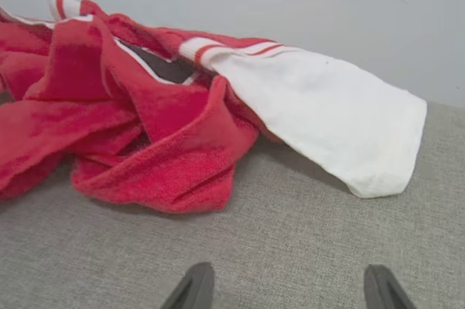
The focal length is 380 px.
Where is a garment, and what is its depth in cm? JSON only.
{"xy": [148, 99], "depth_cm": 17.1}
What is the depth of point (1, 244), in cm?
18.3
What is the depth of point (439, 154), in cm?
26.1
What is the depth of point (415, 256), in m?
0.20
